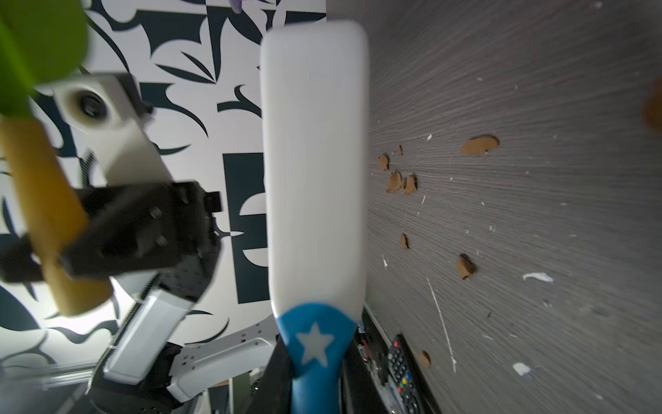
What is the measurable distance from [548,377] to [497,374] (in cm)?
3.8

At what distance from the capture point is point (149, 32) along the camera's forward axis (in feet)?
1.791

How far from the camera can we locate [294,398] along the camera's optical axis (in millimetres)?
71

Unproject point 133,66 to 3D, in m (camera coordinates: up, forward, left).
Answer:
(0.317, 0.553, 0.442)

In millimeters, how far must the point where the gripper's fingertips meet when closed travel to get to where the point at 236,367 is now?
374

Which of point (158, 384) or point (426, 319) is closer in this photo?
point (426, 319)

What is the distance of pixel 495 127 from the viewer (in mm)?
153

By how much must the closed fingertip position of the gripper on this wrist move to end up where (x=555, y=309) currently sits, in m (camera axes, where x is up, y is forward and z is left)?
(-0.001, 0.032, -0.129)

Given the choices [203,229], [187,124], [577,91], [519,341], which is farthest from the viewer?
[187,124]

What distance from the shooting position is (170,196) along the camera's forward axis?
0.176 metres

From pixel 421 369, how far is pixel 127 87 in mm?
365

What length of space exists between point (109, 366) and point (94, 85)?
14.51 inches

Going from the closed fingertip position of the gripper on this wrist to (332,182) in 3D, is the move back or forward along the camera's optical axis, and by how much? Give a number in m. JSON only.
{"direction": "back", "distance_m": 0.022}

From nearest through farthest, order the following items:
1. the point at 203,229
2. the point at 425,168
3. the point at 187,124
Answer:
the point at 203,229, the point at 425,168, the point at 187,124

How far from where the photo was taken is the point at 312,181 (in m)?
0.073

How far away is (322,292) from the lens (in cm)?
7.8

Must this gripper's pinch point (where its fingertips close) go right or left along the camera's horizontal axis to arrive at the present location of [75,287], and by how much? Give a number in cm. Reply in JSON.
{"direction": "left", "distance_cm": 12.3}

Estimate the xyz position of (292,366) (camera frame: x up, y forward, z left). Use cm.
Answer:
(-5.0, 7.9, 0.9)

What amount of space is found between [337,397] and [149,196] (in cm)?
16.5

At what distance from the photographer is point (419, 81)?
22.8 centimetres

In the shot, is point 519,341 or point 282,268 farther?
point 519,341

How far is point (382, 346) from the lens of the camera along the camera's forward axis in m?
0.351

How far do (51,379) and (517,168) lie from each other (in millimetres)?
1103

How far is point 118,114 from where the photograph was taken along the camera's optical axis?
16.3 cm

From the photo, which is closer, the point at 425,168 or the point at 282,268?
the point at 282,268

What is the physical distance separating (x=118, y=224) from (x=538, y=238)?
0.803ft

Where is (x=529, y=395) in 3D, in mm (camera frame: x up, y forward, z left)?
(-109, 144, -132)
